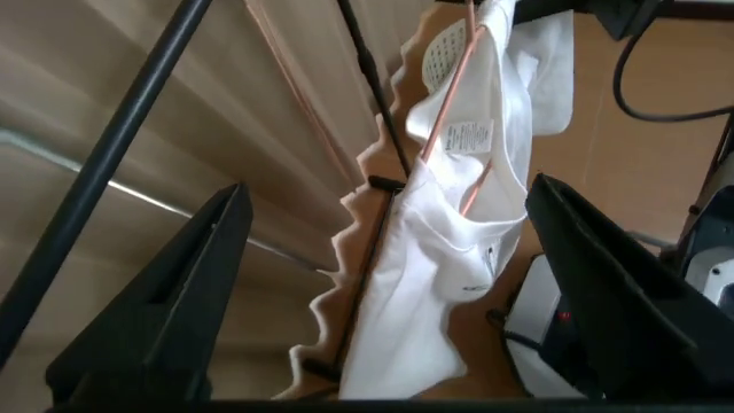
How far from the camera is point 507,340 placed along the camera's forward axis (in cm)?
103.1

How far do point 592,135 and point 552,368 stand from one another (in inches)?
34.44

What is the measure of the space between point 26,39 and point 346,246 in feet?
3.918

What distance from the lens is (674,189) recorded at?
4.104ft

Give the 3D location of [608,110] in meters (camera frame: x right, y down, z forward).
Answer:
(0.915, -0.361, 1.389)

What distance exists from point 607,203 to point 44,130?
1.501 m

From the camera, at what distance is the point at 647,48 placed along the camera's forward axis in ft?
4.644

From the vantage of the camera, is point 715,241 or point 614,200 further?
point 614,200

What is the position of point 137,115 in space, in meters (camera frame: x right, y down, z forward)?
(-0.134, -0.054, 0.219)

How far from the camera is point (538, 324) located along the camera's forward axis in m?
1.013

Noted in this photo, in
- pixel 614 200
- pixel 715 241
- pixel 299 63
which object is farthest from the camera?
pixel 614 200

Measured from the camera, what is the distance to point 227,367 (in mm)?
960

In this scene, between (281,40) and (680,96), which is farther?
(680,96)

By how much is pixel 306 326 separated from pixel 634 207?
4.009 ft

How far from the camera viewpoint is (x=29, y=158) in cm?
44.0

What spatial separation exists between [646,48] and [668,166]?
48.8cm

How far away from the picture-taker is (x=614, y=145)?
134.9 cm

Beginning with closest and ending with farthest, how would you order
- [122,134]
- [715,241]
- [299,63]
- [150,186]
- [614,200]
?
[122,134]
[715,241]
[150,186]
[299,63]
[614,200]

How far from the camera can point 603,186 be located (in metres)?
1.319

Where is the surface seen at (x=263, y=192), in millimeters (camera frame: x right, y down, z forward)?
(-250, -37, 928)

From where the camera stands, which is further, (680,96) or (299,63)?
(680,96)

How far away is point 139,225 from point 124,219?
3.1cm

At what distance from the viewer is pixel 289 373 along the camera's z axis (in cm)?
137.3
